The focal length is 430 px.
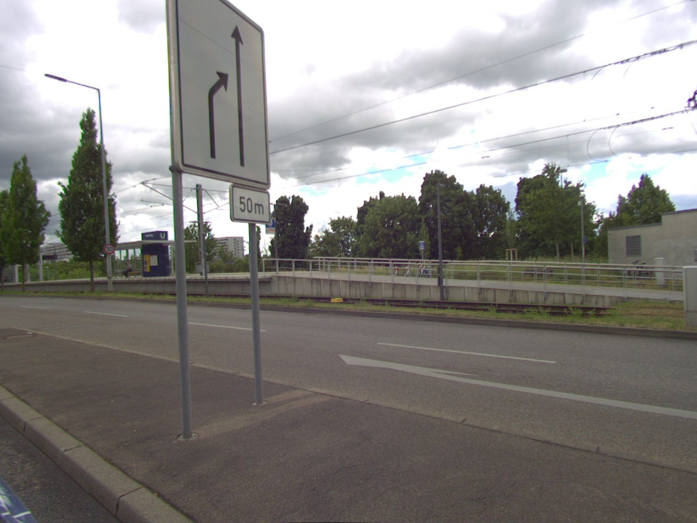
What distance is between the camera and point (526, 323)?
386 inches

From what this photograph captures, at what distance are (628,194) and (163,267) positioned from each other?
142 ft

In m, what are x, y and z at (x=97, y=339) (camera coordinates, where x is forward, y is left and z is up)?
(9.46, 5.59, -1.68)

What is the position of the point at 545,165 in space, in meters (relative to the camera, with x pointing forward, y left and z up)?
(31.41, -13.94, 6.63)

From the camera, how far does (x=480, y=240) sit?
4603 cm

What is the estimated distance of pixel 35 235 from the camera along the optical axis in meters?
31.7

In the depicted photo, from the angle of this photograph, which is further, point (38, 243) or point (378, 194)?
point (378, 194)

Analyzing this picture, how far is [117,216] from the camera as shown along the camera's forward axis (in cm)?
2629

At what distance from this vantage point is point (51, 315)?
14.5 metres

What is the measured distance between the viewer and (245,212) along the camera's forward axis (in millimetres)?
4036

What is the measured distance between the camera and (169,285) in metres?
30.0

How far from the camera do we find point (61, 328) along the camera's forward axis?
1112 centimetres

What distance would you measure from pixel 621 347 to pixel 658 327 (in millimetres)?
1650

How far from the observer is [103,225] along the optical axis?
82.3 ft

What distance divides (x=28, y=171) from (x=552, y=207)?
38321 millimetres

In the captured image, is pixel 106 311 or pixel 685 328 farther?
pixel 106 311

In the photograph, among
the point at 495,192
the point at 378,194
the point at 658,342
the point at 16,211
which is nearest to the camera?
the point at 658,342

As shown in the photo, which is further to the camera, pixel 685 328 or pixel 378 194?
pixel 378 194

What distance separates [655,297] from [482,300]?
5.46m

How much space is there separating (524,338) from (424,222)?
37.4 meters

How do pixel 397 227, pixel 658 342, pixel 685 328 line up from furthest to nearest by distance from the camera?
pixel 397 227 → pixel 685 328 → pixel 658 342

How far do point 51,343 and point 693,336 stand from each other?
11.9 m

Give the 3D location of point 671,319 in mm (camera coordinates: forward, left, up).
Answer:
(10595, -7629, -1333)
